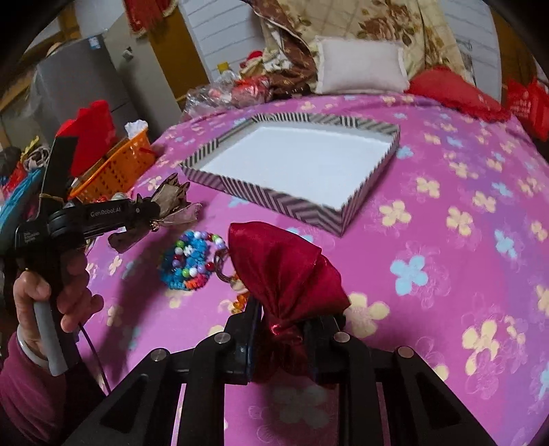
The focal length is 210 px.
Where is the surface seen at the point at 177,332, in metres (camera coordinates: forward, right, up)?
(0.180, -0.097, -0.087)

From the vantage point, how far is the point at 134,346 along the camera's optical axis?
178mm

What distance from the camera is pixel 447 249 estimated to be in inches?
6.15

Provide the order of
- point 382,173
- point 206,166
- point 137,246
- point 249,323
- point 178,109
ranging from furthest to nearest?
point 178,109, point 206,166, point 137,246, point 382,173, point 249,323

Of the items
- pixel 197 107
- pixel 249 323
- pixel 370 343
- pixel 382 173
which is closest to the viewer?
pixel 249 323

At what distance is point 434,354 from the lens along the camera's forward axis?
108mm

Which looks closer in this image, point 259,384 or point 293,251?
point 293,251

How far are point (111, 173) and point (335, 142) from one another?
564mm

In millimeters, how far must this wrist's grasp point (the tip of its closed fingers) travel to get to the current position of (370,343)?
78

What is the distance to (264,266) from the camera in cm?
8.7

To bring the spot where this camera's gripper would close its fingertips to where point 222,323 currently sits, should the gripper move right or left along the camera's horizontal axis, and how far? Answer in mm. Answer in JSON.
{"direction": "left", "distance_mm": 49}

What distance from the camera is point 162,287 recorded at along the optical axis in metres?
0.222

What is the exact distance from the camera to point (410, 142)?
0.284m

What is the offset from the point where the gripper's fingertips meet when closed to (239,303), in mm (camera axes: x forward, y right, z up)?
(53, -34, -17)

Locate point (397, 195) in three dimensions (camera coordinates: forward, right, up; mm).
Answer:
(216, 143, 58)

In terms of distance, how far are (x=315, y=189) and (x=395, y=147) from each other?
5.72 inches

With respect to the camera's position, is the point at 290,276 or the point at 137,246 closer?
the point at 290,276

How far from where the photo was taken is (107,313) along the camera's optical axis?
0.219 m

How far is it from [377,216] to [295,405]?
0.627 feet

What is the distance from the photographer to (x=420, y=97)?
0.419 m

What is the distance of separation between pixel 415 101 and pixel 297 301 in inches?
24.95

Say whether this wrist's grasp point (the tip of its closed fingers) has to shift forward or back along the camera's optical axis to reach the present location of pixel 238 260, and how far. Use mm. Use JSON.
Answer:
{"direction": "back", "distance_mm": 35}

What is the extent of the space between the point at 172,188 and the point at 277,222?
0.460ft

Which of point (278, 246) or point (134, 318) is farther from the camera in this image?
point (134, 318)

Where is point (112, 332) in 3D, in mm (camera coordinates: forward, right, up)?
(197, -215, -116)

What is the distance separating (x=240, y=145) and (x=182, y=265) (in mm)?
304

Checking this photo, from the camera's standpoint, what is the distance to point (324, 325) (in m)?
0.084
